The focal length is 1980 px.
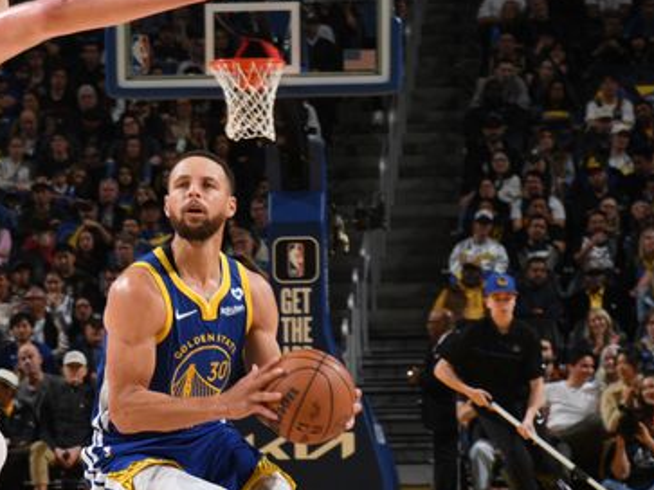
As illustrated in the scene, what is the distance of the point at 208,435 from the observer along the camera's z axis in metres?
6.15

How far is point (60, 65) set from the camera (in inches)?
815

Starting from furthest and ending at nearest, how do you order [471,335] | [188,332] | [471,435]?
1. [471,435]
2. [471,335]
3. [188,332]

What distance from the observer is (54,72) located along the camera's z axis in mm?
20186

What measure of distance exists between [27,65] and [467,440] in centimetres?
723

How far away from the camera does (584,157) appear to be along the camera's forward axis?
62.0ft

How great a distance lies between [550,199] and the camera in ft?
60.2

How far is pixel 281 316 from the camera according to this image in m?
14.8

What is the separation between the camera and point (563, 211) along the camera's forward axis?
18.3 m

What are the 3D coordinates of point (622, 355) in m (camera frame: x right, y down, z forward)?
(2.28, 0.86, 15.46)

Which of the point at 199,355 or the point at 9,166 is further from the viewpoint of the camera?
the point at 9,166

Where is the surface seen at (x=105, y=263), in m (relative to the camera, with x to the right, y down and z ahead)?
(-2.01, 0.17, 17.93)

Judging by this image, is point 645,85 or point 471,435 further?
point 645,85

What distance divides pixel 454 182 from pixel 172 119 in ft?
10.3

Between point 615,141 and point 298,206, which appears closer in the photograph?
point 298,206

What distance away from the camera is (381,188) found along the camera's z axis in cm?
1908

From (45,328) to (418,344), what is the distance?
150 inches

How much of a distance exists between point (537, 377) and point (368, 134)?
8527 mm

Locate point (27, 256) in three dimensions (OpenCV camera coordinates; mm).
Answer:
(-2713, 104, 17906)

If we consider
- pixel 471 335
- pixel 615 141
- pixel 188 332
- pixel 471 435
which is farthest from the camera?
pixel 615 141

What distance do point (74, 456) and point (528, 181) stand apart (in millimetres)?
5199

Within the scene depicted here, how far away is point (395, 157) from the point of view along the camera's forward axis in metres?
20.0

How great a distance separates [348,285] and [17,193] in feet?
11.0
